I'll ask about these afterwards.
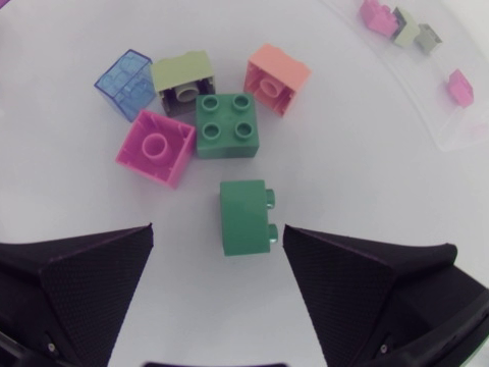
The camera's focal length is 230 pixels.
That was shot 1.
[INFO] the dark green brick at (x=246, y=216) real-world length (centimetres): 3.1
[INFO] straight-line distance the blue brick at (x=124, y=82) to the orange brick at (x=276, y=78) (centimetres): 8.2
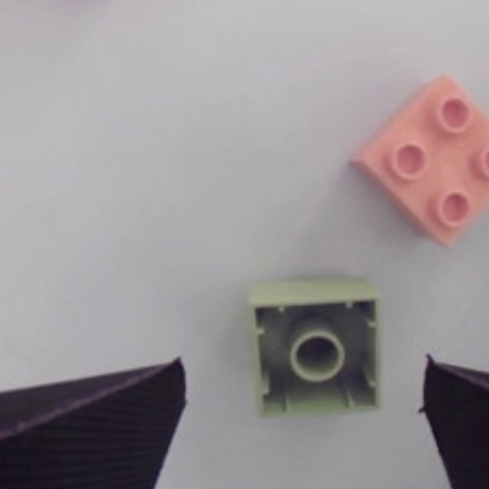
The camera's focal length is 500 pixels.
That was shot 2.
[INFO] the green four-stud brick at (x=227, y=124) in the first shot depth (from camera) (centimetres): 11.6
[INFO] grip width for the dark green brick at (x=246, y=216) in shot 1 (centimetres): 2.0
